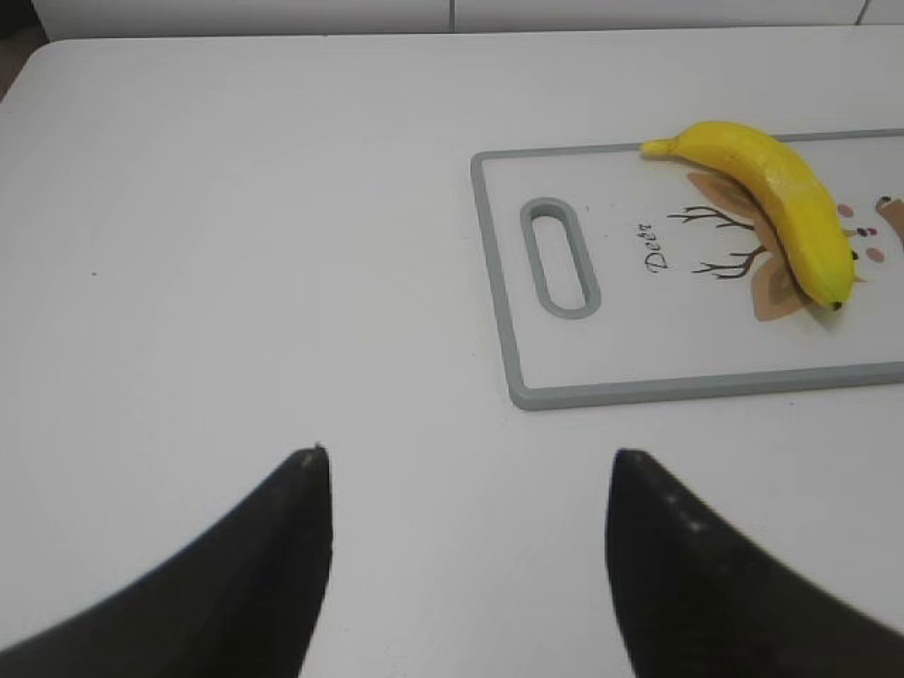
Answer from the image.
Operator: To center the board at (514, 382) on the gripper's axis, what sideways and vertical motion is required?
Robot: right 1.2 inches and down 4.0 inches
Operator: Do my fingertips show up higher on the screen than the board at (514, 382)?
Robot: no
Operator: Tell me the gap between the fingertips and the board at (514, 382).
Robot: 11.0 inches
